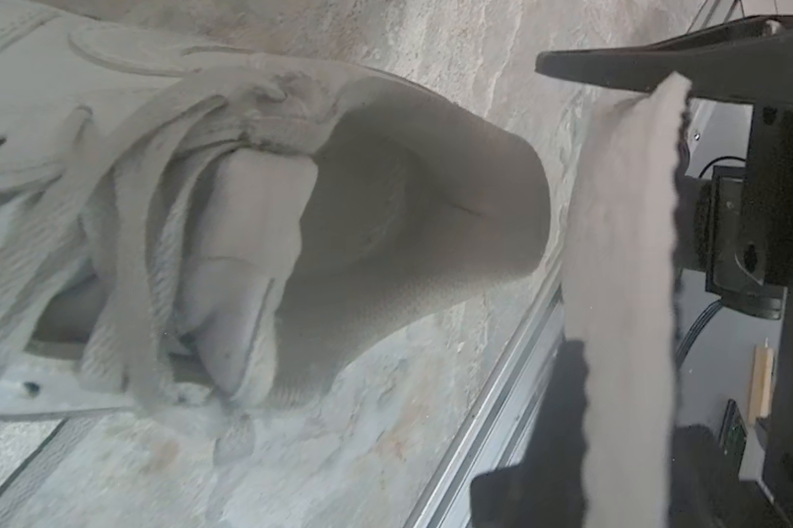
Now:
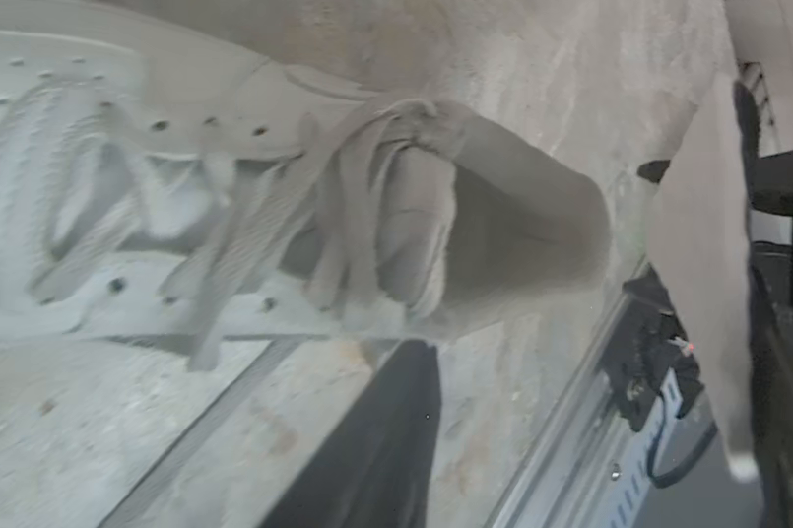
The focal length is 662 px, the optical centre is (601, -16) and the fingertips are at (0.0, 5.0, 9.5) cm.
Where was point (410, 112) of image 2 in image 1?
[240, 97]
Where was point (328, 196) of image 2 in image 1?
[101, 238]
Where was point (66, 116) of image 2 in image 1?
out of view
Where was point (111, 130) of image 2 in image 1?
out of view
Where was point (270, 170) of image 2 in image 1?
[11, 203]
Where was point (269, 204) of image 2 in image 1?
[1, 260]
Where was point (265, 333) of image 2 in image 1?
[47, 412]
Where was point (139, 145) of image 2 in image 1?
out of view
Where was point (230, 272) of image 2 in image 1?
out of view
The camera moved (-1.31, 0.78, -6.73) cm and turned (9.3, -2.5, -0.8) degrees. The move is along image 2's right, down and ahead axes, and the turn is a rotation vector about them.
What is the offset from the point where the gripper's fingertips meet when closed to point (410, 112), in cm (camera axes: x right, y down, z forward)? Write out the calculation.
In image 1: (240, 97)
Lens distortion: small
Without the rotation = (240, 97) rotated by (-9.3, 2.5, 0.8) degrees = (261, 203)
Disparity in x = 261 − 410 = -149 px
Pixels from centre = 261 − 601 = -340 px
Depth = (focal length × move right − pixels from centre × move ahead) / disparity = (662 × (-1.31) − (-340) × (-6.73)) / (-149) = (-867.22 − 2288.2) / (-149) = -3155.42 / (-149) = 21.2 cm
Right of the camera ≈ -6.1 cm
Down from the camera ≈ 3.8 cm
Offset = (right, down, depth) − fingertips = (-6.1, 3.8, 21.2) − (0.0, 5.0, 9.5) = (-6.1, -1.2, 11.7) cm
Between the fingers? no
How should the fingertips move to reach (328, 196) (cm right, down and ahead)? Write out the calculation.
In image 1: (101, 238)
Lens distortion: small
Without the rotation = (101, 238) rotated by (-9.3, 2.5, 0.8) degrees = (104, 352)
Disparity in x = 104 − 328 = -224 px
Pixels from centre = 104 − 601 = -497 px
Depth = (focal length × move right − pixels from centre × move ahead) / disparity = (662 × (-1.31) − (-497) × (-6.73)) / (-224) = (-867.22 − 3344.81) / (-224) = -4212.03 / (-224) = 18.8 cm
Right of the camera ≈ -7.7 cm
Down from the camera ≈ 5.6 cm
Offset = (right, down, depth) − fingertips = (-7.7, 5.6, 18.8) − (0.0, 5.0, 9.5) = (-7.7, 0.6, 9.3) cm
Between the fingers? no
